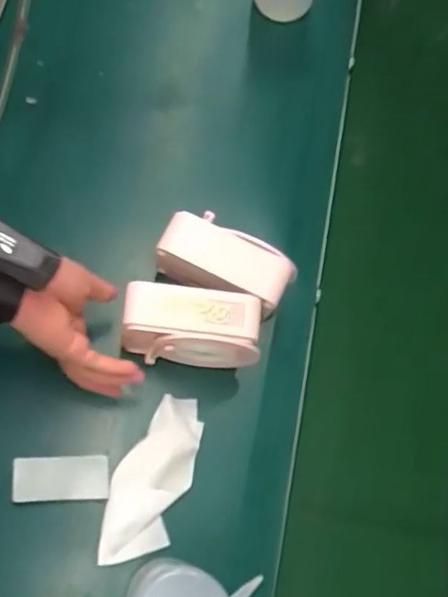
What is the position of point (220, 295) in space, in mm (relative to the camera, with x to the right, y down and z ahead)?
(-6, -2, 546)

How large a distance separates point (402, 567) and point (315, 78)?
1.952 feet

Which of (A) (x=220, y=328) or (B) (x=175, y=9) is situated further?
(B) (x=175, y=9)

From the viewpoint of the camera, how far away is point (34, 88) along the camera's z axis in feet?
2.285

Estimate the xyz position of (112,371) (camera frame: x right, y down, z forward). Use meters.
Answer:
(-0.101, 0.066, 0.520)

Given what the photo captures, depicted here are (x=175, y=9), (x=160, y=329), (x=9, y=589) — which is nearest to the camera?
(x=160, y=329)

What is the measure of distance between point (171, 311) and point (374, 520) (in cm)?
35.3

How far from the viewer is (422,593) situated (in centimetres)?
64.7

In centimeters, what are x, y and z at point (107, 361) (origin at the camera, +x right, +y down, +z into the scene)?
(-10.4, 5.6, 51.7)

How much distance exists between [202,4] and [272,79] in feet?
0.446

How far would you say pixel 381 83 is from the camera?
893 mm

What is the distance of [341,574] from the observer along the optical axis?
0.662m

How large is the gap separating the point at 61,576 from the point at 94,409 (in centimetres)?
19.8

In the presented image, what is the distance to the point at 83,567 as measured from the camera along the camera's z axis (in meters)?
0.655

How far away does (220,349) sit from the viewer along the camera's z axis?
55.3 cm

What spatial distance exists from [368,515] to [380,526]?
18 millimetres

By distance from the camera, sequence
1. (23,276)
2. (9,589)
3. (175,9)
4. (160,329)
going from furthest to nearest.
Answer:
(175,9) → (9,589) → (160,329) → (23,276)

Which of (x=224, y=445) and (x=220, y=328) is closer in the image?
(x=220, y=328)

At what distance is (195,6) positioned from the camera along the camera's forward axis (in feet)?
2.654

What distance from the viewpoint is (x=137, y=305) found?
0.532 m

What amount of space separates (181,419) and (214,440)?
10.6 centimetres

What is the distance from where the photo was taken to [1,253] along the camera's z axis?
41.2 cm

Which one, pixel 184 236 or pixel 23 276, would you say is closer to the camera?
pixel 23 276
